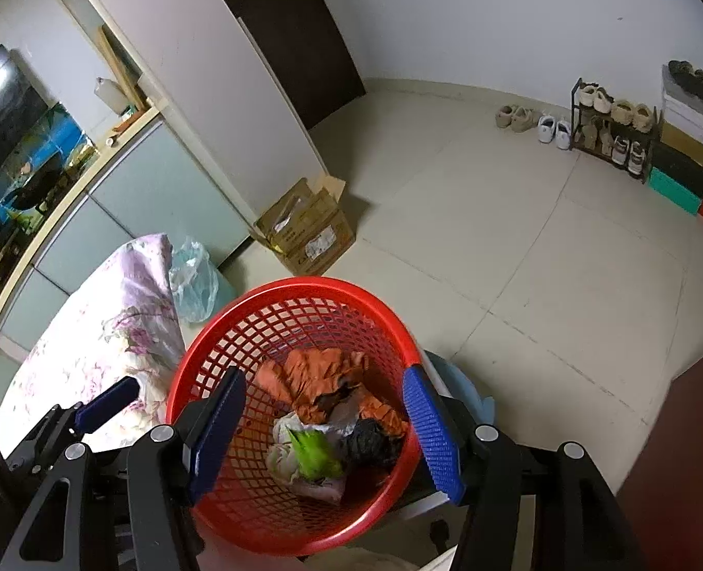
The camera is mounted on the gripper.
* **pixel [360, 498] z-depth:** 10 inches
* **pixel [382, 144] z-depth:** 60 inches
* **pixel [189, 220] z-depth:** 45 inches
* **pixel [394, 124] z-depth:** 63 inches
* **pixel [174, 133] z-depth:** 36 inches
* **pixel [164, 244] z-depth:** 18 inches
